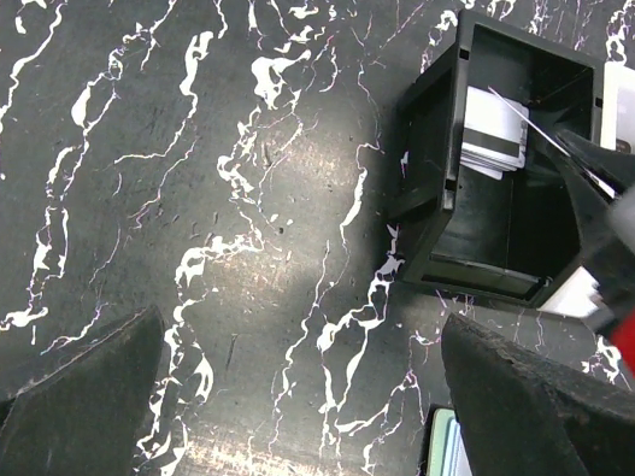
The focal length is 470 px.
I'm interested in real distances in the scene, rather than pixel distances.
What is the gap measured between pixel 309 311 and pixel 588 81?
258 millimetres

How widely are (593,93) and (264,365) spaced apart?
298 millimetres

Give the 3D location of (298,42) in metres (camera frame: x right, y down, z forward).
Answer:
(-0.015, -0.148, 0.364)

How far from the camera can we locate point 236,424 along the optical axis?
0.999 feet

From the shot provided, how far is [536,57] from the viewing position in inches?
13.63

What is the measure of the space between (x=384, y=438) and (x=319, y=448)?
4.9 centimetres

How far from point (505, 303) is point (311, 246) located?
168mm

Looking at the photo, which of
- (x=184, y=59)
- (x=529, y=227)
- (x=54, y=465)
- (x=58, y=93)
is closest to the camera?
(x=54, y=465)

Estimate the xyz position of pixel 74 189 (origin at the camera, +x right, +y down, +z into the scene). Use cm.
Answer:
(-15.6, -3.1, 29.9)

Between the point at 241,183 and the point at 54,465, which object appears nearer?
the point at 54,465

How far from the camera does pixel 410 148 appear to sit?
1.210ft

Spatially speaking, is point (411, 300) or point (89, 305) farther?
point (411, 300)

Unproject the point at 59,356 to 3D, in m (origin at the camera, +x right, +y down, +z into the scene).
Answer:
(-0.055, 0.025, 0.097)

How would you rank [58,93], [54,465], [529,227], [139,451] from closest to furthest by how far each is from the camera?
1. [54,465]
2. [139,451]
3. [58,93]
4. [529,227]

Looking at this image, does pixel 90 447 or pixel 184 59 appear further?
pixel 184 59

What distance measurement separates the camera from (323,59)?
36.8cm

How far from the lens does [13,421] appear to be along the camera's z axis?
0.236 feet

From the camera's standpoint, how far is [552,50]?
336mm

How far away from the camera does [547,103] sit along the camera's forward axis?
14.86 inches

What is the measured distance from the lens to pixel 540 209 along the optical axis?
356 mm

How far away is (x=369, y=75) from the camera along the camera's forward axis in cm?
37.8

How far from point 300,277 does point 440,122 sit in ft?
0.469

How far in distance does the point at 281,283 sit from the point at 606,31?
404 millimetres
